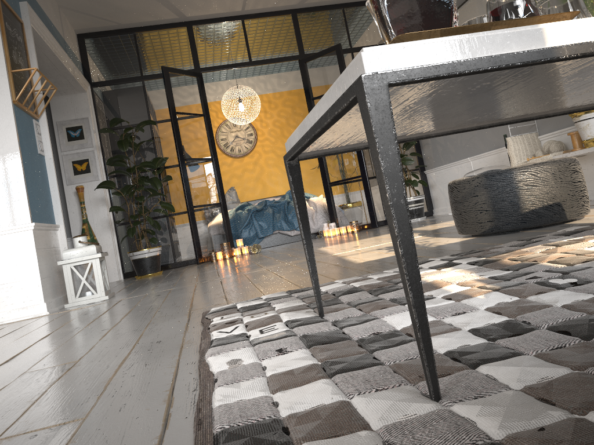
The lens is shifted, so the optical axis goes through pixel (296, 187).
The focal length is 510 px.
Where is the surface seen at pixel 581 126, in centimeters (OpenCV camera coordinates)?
(197, -42, 355)

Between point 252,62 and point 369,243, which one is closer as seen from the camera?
point 369,243

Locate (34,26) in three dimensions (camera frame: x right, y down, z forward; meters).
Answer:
(-2.14, -1.32, 4.19)

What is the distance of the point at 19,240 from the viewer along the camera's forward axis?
3297 millimetres

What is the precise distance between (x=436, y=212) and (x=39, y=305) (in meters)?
4.87

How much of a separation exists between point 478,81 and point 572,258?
0.92 m

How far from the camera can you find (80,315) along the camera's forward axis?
2824mm

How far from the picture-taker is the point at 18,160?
10.9 ft

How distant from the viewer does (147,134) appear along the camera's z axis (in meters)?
6.23

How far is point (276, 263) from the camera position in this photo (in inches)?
151

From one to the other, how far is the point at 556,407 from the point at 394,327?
527 millimetres

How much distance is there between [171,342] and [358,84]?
3.71ft

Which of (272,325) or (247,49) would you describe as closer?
(272,325)

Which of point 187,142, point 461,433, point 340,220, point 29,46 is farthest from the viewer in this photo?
point 340,220

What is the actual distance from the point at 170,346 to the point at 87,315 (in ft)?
4.94

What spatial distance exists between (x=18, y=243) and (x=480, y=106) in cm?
313

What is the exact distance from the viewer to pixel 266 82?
9.28 meters

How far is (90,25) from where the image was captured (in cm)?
604

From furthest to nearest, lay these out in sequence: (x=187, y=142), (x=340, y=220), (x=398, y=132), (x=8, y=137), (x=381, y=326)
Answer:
(x=340, y=220), (x=187, y=142), (x=8, y=137), (x=398, y=132), (x=381, y=326)

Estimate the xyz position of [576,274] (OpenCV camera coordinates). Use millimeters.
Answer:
(699, 217, 1282)

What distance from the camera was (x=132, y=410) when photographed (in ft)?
3.08

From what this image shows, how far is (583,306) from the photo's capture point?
39.3 inches

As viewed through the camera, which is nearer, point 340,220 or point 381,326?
point 381,326
